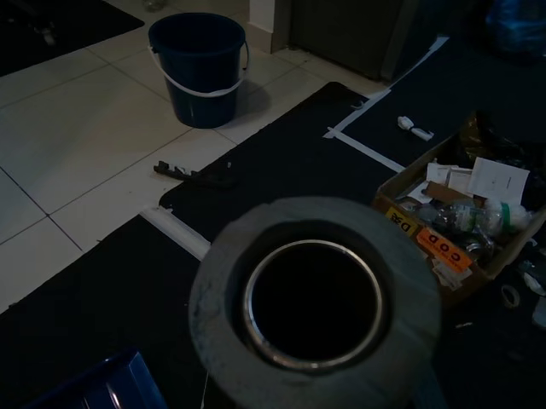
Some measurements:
<question>For point (195, 123) and point (479, 268), which is farther from the camera?</question>
<answer>point (195, 123)</answer>
<question>For point (171, 100) and point (152, 202), which is farther from the camera?</question>
<answer>point (171, 100)</answer>
<question>For point (180, 90) and point (310, 52), which is farther from the camera?</question>
<answer>point (310, 52)</answer>
<question>How far into the scene is point (241, 158), counting from the camera? [cm]</question>
<answer>114.8 centimeters</answer>
<question>How far does point (180, 90) sit from point (310, 52)? [cm]</question>
<answer>79.3 centimeters</answer>
<question>How distant is point (241, 158) from point (171, 100)? [cm]</question>
<answer>44.2 centimeters</answer>
<question>I need the actual distance from point (479, 268) to point (195, 123), not the on-screen one. [cm]</question>
<answer>97.5 centimeters</answer>
